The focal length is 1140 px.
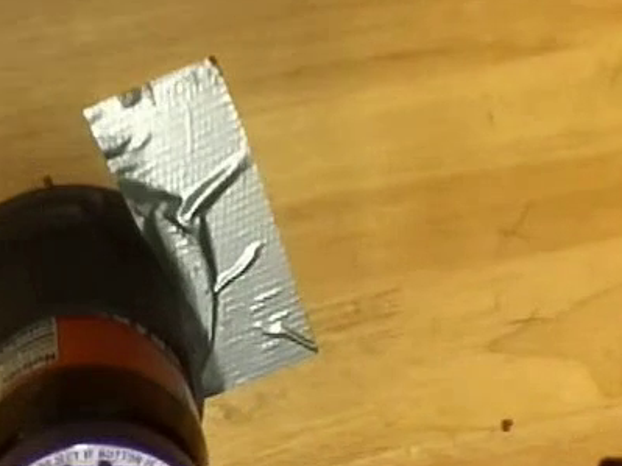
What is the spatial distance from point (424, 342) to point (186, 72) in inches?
5.90

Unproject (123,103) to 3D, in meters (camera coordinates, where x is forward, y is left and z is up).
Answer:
(0.403, 0.066, 0.046)

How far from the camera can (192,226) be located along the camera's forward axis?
427mm

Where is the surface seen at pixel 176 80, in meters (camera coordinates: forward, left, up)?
(0.405, 0.047, 0.054)

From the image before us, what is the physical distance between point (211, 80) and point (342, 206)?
71 mm

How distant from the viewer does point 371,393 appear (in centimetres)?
47.7

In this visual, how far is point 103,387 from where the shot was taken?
0.314m

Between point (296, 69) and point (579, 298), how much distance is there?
0.502 feet

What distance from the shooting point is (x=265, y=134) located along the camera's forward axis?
0.421m

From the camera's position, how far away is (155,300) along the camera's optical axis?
1.269 feet

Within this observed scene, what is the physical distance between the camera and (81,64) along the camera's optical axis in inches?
15.50

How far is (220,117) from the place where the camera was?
41.4 centimetres

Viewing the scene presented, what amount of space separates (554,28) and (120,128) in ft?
0.506

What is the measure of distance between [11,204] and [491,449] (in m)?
0.232

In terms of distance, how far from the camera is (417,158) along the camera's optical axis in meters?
0.439

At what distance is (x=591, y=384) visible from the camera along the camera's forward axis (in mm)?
501

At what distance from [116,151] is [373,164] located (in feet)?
0.311

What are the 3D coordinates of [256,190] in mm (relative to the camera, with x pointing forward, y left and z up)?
(429, 21, 15)
